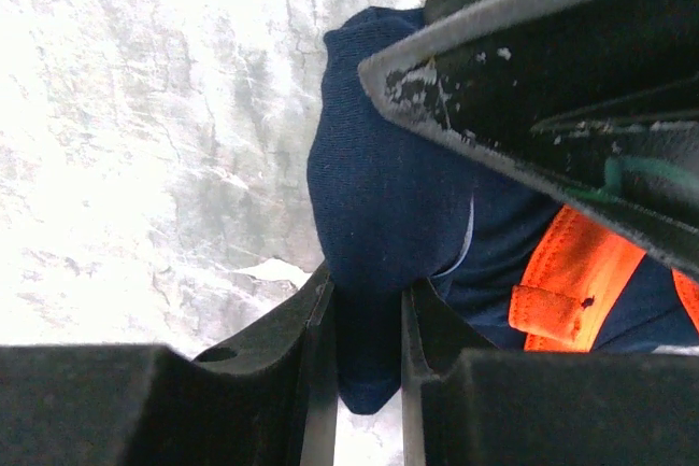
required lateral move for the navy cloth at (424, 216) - Right
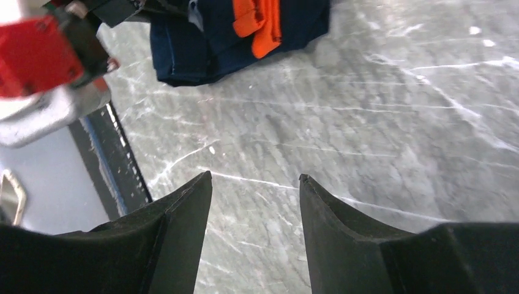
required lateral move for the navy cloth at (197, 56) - Left
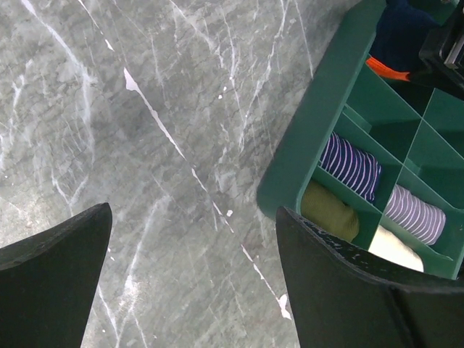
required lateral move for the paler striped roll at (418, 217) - Right
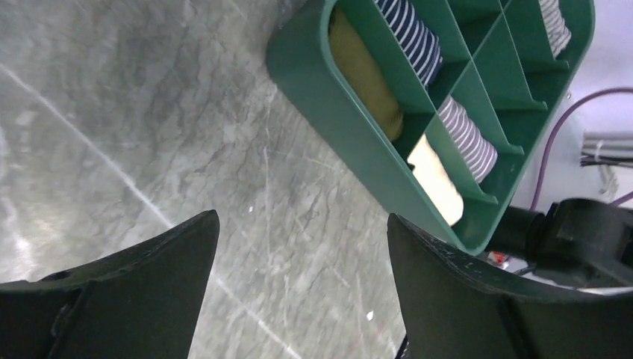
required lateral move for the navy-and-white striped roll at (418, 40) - Right
